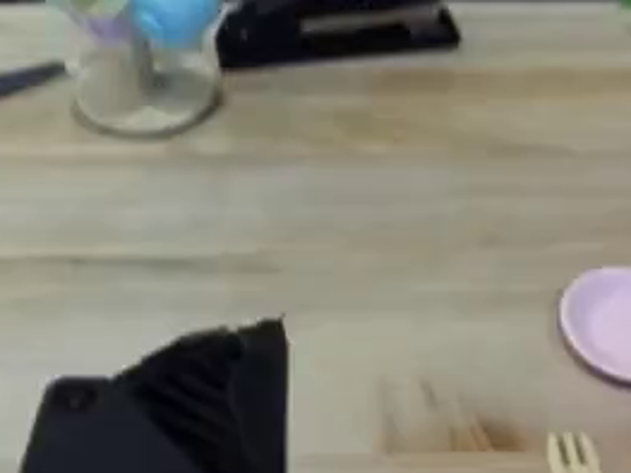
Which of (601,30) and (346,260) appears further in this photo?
(601,30)

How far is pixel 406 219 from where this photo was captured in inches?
21.95

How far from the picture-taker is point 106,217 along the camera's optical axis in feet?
1.81

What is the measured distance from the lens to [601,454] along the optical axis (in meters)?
0.45

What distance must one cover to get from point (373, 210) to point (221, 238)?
9.9cm

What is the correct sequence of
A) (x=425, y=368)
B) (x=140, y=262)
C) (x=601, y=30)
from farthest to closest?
(x=601, y=30) > (x=140, y=262) > (x=425, y=368)

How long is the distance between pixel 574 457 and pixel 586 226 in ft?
0.54

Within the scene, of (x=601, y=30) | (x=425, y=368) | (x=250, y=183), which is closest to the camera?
(x=425, y=368)

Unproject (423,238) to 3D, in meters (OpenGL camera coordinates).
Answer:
(0.067, -0.002, -0.547)

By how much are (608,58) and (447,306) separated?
277 millimetres

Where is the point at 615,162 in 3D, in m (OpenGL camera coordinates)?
(0.201, 0.049, -0.596)

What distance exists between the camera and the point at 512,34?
2.259 ft

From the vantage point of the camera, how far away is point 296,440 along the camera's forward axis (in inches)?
17.79

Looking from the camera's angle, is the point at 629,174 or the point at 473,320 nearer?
the point at 473,320

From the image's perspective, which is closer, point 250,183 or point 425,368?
point 425,368

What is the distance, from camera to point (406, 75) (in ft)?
2.15

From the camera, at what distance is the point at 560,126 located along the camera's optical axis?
619mm

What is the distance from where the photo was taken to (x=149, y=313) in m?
0.50

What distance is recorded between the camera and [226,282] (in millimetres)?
520

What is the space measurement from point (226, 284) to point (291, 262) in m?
0.04

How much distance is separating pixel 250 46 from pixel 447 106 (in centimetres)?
14.8

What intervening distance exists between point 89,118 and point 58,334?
0.573 ft

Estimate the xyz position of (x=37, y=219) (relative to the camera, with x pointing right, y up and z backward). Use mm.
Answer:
(-176, 10, -547)
